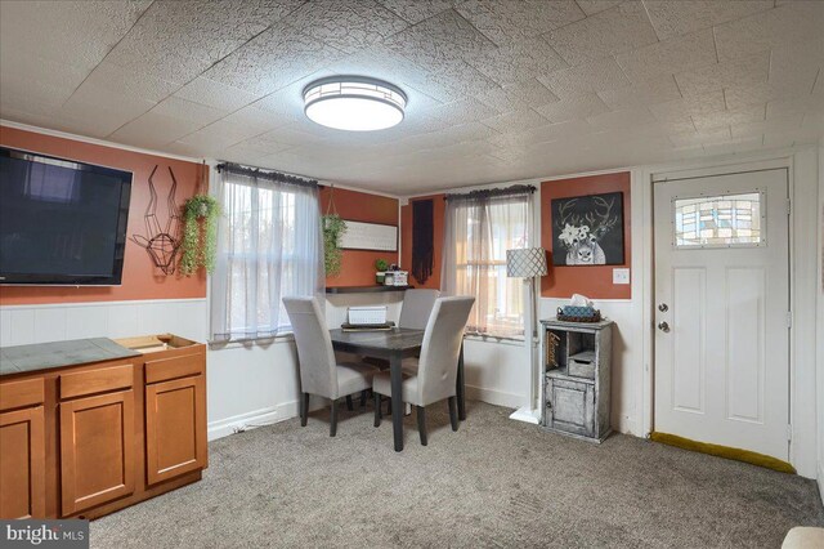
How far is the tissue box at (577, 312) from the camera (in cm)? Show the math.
Endpoints: (559, 311), (596, 312)
Real span ≈ 29.3 cm
Span in the image = √((596 - 559)² + (312 - 311)²) = 37 px
Focal length ≈ 430 px
Distance from the camera = focal length × real span / span in the image = 430 × 29.3 / 37 = 340.5 cm
